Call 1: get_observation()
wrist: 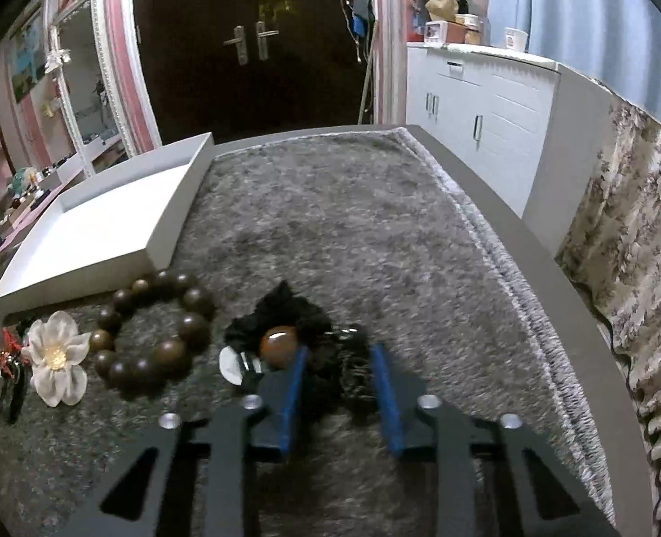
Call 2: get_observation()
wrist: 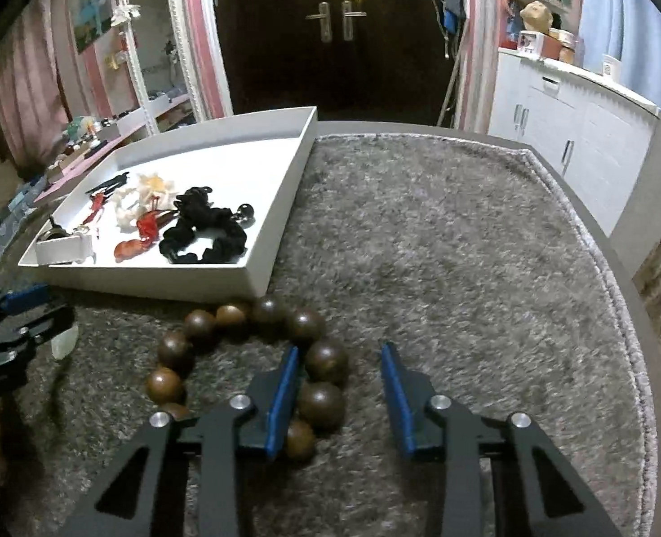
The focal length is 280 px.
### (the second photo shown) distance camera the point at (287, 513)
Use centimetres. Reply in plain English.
By my estimate, the point at (287, 513) is 7.7 cm from the camera.

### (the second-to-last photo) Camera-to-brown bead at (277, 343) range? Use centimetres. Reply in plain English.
The brown bead at (277, 343) has a depth from the camera of 12.7 cm.

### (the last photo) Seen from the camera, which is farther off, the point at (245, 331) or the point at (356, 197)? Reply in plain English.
As for the point at (245, 331) and the point at (356, 197), the farther away is the point at (356, 197).

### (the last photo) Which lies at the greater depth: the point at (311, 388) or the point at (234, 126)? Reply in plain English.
When the point at (311, 388) and the point at (234, 126) are compared by camera distance, the farther is the point at (234, 126).

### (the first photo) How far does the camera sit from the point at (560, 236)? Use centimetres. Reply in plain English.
Measured from the camera, the point at (560, 236) is 78.0 cm away.

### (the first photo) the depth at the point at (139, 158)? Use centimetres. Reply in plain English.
From the lens, the point at (139, 158) is about 31.6 cm away.

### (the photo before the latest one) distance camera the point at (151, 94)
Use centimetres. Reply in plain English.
Seen from the camera, the point at (151, 94) lies at a depth of 125.6 cm.

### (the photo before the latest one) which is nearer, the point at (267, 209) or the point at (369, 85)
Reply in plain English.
In the depth comparison of the point at (267, 209) and the point at (369, 85), the closer one is the point at (267, 209).

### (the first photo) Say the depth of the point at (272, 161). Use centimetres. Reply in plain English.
The range from the camera to the point at (272, 161) is 30.4 cm.

